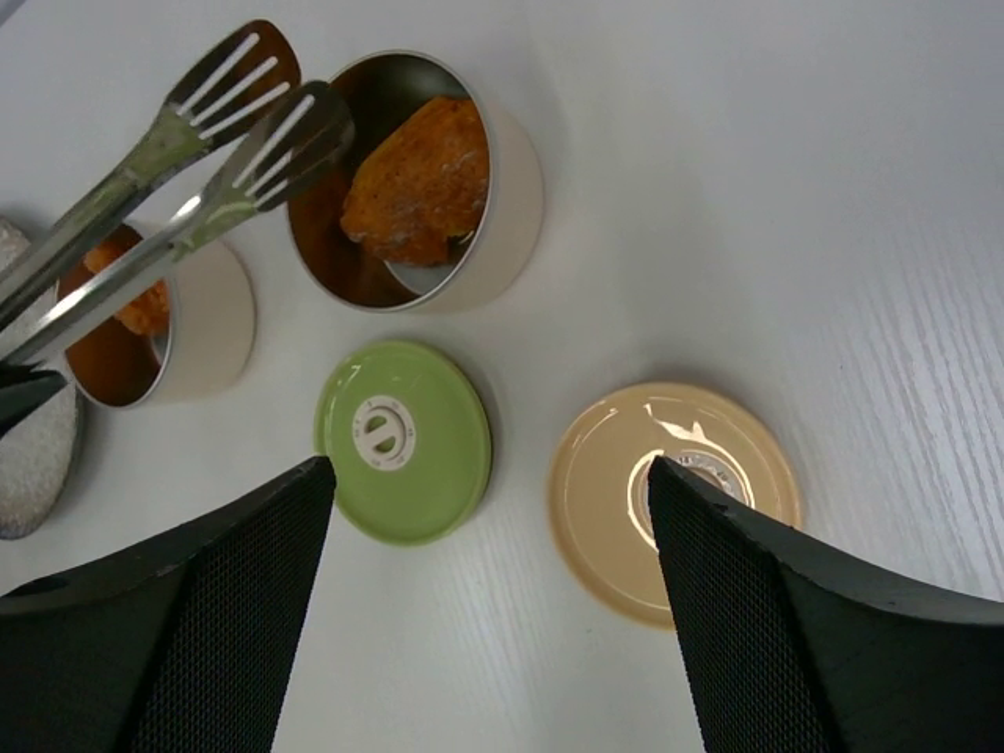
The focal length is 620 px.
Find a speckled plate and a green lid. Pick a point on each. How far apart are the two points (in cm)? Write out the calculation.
Speckled plate: pixel (40, 447), depth ≈ 50.4 cm
Green lid: pixel (399, 422), depth ≈ 34.5 cm
Gap in the image plane ≈ 32.7 cm
Depth gap = 50.4 - 34.5 = 15.9 cm
Total distance = √(gap in the image plane² + depth gap²) = √(32.7² + 15.9²) = 36.4 cm
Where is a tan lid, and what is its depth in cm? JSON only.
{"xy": [598, 490], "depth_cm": 29.5}
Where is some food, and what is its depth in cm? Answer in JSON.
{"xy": [416, 196], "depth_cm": 28.3}
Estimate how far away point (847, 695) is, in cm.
6.6
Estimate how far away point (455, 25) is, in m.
0.323
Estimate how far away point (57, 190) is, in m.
0.487
